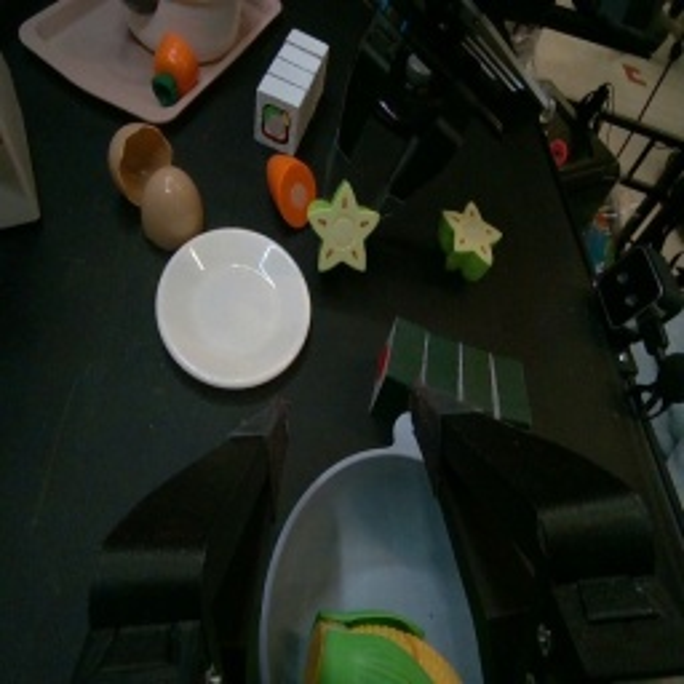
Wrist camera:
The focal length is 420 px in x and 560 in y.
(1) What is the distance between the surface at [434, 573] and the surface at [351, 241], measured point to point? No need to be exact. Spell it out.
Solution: twenty centimetres
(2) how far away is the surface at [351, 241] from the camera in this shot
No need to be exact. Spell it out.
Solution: thirty-four centimetres
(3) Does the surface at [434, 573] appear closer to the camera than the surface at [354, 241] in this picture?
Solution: yep
